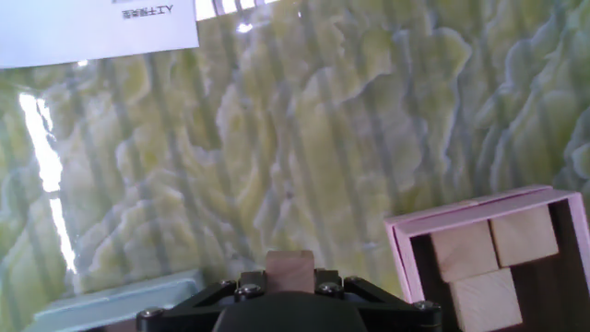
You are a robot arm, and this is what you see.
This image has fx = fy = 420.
The true width of the small tan cube at (x=523, y=233) is 4.9 centimetres.
The vector from the small tan cube at (x=523, y=233) to the pink box at (x=551, y=279) has a length of 6.3 centimetres.
The small tan cube at (x=523, y=233) lies at roughly 35.6 centimetres from the camera.
